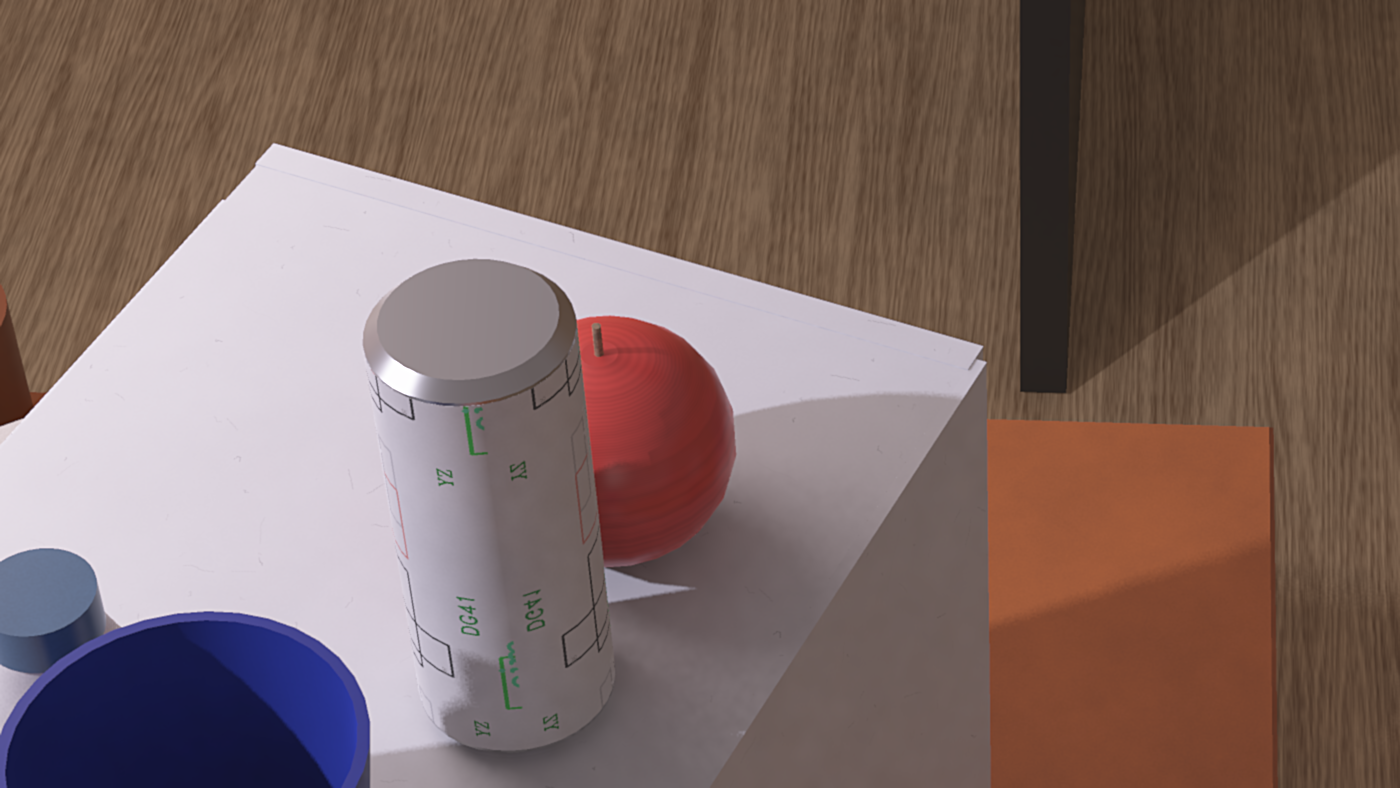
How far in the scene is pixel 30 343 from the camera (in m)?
2.843

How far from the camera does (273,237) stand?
1.144 meters

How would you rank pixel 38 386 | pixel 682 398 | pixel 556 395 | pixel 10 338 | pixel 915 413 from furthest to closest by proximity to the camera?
pixel 38 386
pixel 10 338
pixel 915 413
pixel 682 398
pixel 556 395

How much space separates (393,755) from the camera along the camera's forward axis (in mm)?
982

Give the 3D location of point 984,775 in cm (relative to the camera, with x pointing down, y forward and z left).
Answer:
(12.4, 119.9, -9.2)

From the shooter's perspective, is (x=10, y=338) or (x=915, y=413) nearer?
(x=915, y=413)

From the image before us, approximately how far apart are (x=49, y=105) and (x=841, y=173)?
66.8 cm

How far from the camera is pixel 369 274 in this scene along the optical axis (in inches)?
44.41

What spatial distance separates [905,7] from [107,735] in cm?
227.0

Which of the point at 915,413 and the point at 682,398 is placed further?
the point at 915,413

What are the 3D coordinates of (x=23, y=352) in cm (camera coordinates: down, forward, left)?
(-3.2, 283.6, 52.0)

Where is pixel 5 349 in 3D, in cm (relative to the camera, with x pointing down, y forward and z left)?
(-1.8, 150.6, 28.3)

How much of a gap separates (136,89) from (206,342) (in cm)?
200.3

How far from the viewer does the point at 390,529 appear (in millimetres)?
1045

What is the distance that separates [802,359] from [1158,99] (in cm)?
193.7

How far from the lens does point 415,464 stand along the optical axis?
0.910 m

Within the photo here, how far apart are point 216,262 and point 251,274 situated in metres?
0.013

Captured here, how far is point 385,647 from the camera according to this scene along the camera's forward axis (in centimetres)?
101.2

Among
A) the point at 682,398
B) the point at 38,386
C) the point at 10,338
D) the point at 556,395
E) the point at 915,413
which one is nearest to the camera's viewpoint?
the point at 556,395

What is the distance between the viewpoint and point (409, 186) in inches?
45.57

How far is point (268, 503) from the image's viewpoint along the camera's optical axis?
41.59 inches

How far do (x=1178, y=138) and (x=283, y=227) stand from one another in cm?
187.3
